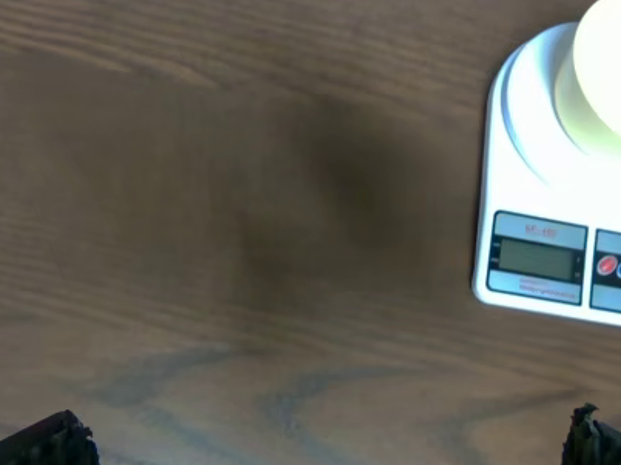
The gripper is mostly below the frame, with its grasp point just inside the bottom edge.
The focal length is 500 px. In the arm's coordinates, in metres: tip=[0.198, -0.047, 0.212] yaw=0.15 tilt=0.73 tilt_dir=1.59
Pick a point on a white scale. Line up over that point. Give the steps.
White scale: at (583, 248)
Going straight down, the gripper lands at: (286, 422)
Error right in the picture ~ 0.195 m
Error up in the picture ~ 0.114 m
Picture right, in the arm's axes = (cos(yaw), sin(yaw)) = (cos(0.15), sin(0.15)) = (0.989, 0.149)
Picture up, in the arm's axes = (-sin(yaw), cos(yaw)) = (-0.149, 0.989)
Move = error right * picture right + error up * picture up = 0.195 * (0.989, 0.149) + 0.114 * (-0.149, 0.989) = (0.176, 0.142) m
Goal = tip + move = (0.198, -0.047) + (0.176, 0.142) = (0.374, 0.095) m
Length of the move = sqrt(0.176**2 + 0.142**2) = 0.226 m
Lined up to begin with (within 0.02 m)? 0.226 >= 0.02, so no
